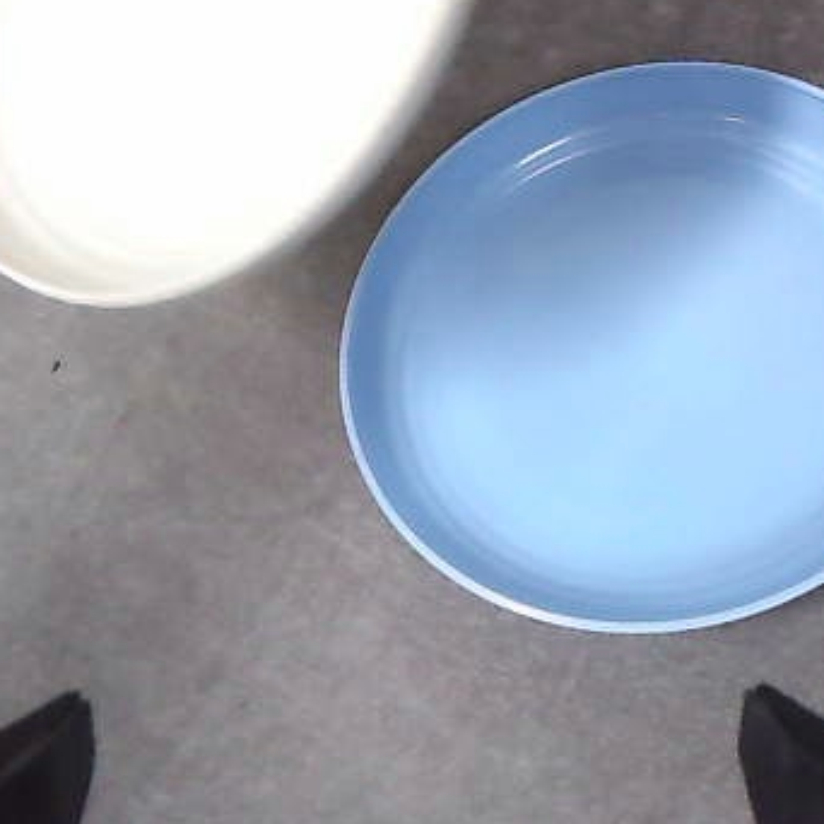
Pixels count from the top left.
1. gripper pushed 0.3 m where it points... still short of the blue plate at (663,352)? True or false?
False
2. Say whether the arm needs to shift left or right to align with the blue plate at (663,352).
Right
